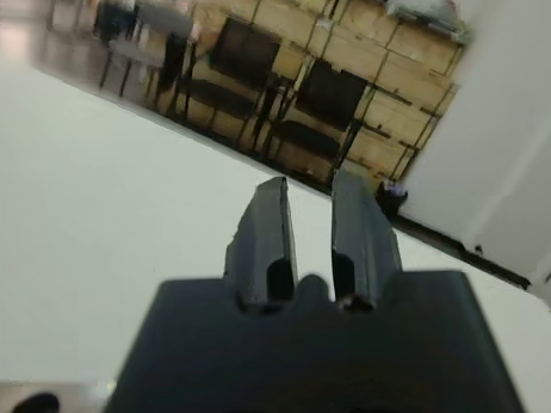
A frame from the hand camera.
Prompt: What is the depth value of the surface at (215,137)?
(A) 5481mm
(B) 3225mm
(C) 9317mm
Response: B

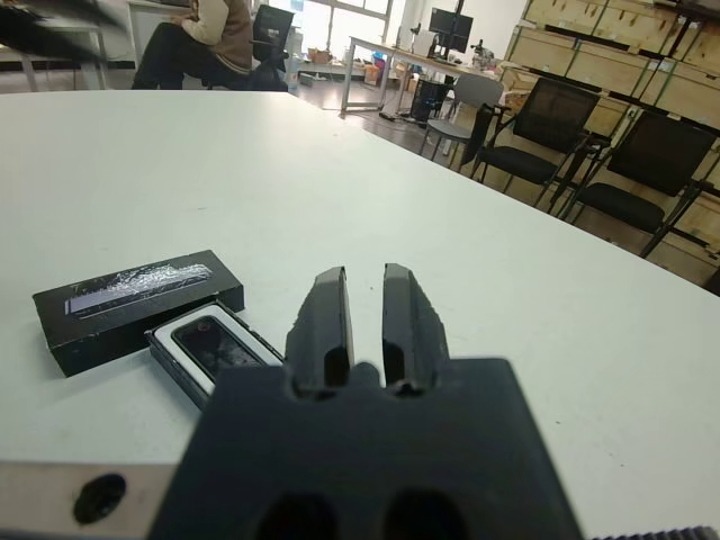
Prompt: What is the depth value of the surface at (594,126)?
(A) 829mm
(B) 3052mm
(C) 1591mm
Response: B

